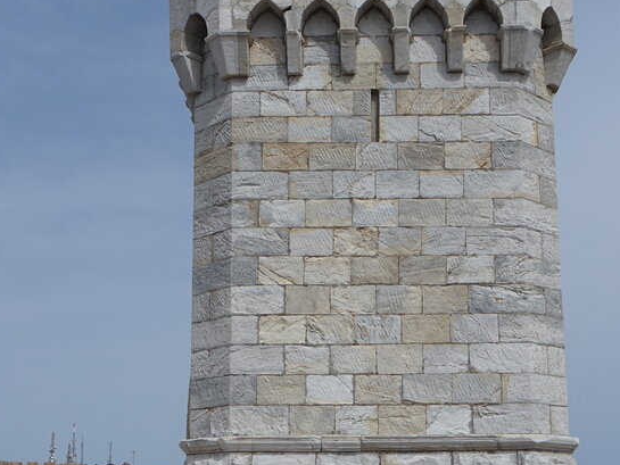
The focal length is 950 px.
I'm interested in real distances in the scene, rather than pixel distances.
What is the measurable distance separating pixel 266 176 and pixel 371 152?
0.75 m

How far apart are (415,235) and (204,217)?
152 centimetres

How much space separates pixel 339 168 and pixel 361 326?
1.13 meters

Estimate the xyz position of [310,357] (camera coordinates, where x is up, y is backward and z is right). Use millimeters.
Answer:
(-839, -6311, 2)

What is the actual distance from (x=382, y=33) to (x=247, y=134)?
1.21 meters

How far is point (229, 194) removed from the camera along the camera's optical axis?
21.9ft

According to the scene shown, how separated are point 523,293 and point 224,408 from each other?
2.18 m

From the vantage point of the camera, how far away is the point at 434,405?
6.21 metres

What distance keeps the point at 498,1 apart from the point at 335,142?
1530mm

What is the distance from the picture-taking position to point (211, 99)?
7.11 metres

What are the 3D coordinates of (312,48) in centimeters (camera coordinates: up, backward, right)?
(130, -693, 2)

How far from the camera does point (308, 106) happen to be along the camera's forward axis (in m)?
6.82

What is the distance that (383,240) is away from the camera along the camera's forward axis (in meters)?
6.52

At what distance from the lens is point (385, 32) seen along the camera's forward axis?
6.94 m

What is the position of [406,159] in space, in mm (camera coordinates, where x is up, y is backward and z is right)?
(500, -6683, 676)

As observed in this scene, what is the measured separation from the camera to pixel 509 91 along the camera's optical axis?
22.4ft

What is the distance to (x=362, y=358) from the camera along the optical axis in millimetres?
6304

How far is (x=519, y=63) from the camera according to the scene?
6.78m
